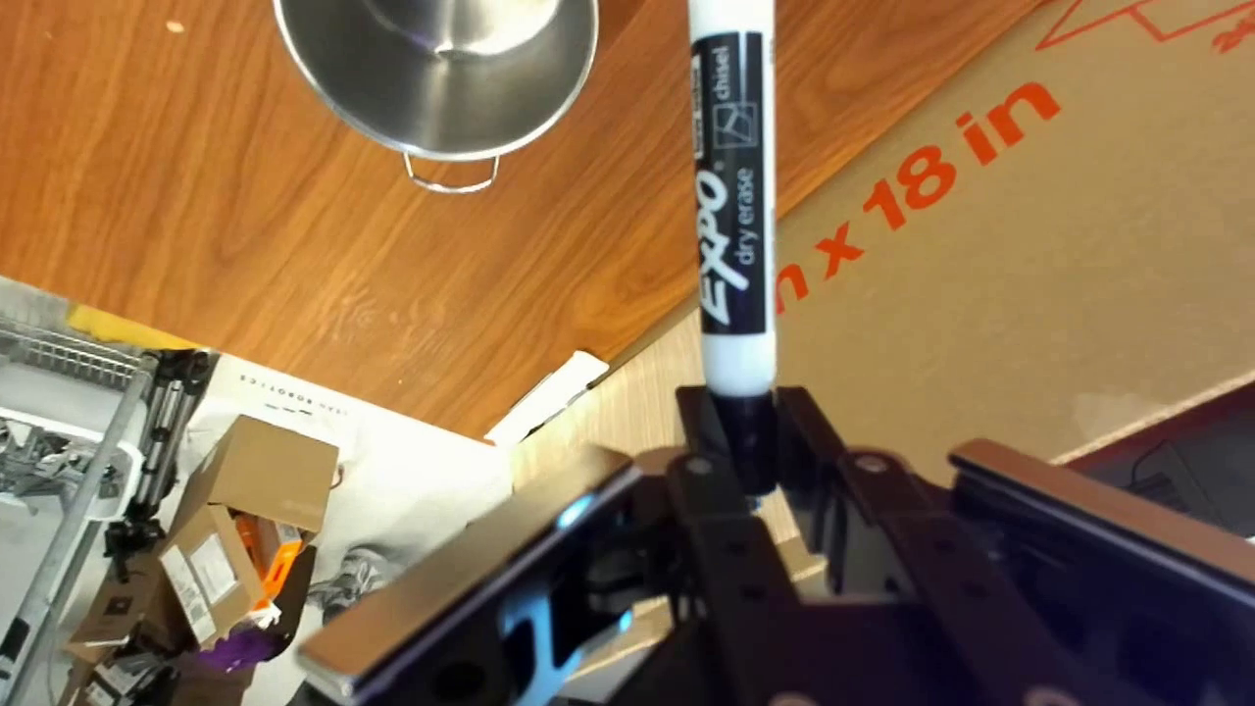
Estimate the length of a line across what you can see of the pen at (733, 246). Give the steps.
Physical span ≈ 1.6 cm
Edges: (698, 247), (773, 246)
Span in pixels = √((773 − 698)² + (247 − 246)²) = 75 px
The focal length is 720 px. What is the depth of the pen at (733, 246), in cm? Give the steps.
Depth = focal length × physical span / span in pixels = 720 × 1.6 / 75 = 15.4 cm
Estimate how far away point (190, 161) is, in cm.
32.7
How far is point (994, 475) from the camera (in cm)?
12.1
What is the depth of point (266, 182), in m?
0.338
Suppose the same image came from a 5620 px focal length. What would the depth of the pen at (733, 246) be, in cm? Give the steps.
Depth = focal length × physical span / span in pixels = 5620 × 1.6 / 75 = 119.9 cm
